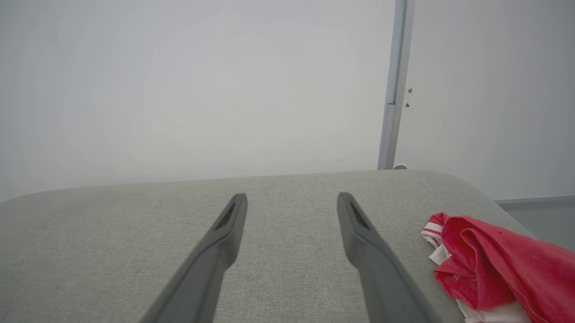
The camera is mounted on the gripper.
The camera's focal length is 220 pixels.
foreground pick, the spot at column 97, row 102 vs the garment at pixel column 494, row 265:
garment at pixel column 494, row 265
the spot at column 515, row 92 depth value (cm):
55.3
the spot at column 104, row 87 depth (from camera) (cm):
54.6
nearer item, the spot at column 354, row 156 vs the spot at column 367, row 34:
spot at column 367, row 34
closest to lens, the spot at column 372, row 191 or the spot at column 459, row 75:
spot at column 372, row 191
